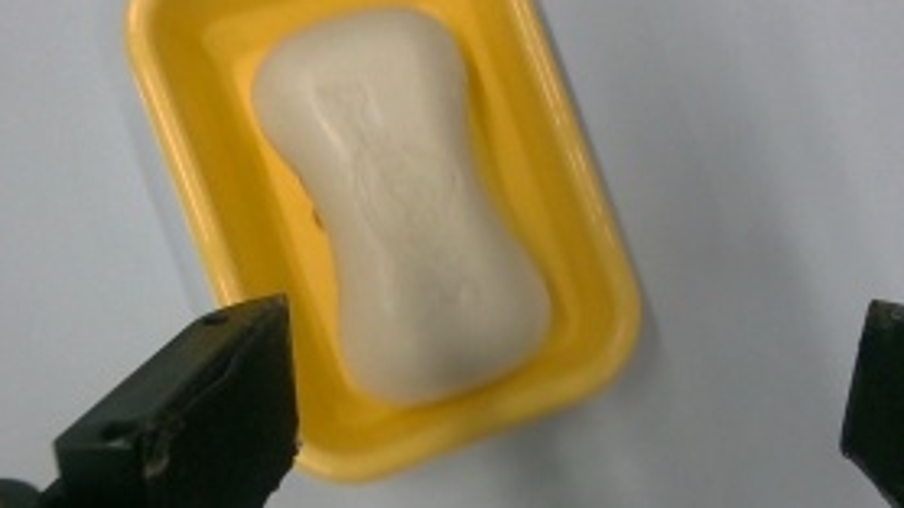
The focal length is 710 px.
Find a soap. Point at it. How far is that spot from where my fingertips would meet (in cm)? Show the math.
Where the fingertips would meet: pixel (555, 347), depth ≈ 11.2 cm
Soap: pixel (359, 86), depth ≈ 15.6 cm
Ahead = object depth − fingertip depth = 15.6 − 11.2 = 4.4 cm
Right of the fingertips ≈ -4.0 cm
Down from the fingertips ≈ -5.5 cm
Straight-line distance = √(ahead² + right² + down²) = √(4.4² + (-4.0)² + (-5.5)²) = 8.1 cm
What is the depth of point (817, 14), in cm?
21.8
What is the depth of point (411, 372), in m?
0.160
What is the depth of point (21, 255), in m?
0.185
